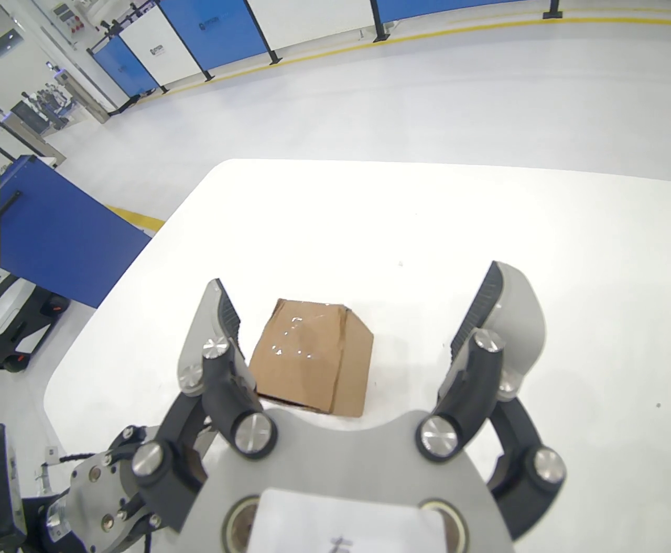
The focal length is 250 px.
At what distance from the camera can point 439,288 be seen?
28.1cm

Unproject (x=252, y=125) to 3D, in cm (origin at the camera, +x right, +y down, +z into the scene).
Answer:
(-86.5, -131.6, 234.5)

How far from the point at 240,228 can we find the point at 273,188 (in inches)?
4.03

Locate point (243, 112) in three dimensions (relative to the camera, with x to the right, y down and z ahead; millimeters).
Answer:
(-1074, -1617, 2618)

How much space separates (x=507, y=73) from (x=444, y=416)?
2.23 meters

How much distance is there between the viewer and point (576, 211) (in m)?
0.28

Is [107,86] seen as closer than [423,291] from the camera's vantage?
No

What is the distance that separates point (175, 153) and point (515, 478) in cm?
335.8

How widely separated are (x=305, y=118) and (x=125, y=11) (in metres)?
4.14

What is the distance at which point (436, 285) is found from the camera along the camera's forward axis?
28.4 centimetres

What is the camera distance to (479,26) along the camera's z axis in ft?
6.67

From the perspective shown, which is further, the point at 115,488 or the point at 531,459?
the point at 115,488

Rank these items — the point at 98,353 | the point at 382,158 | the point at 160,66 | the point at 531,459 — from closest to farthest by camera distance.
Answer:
the point at 531,459
the point at 98,353
the point at 382,158
the point at 160,66

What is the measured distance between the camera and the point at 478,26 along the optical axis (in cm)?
203.7

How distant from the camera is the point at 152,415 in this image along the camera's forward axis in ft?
0.98

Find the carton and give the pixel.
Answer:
(309,361)

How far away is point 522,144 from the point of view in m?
1.24

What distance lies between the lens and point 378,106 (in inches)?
72.42
